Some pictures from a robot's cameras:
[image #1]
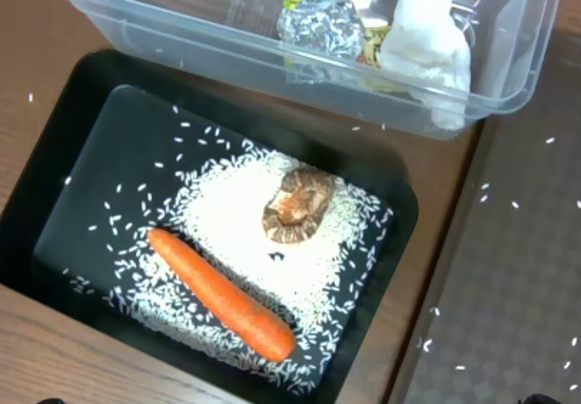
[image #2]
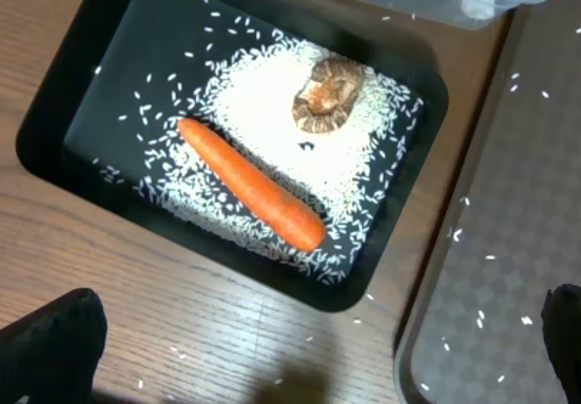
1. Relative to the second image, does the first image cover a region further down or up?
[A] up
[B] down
A
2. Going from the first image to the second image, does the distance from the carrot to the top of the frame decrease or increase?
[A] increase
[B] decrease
B
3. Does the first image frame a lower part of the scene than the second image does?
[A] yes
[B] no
B
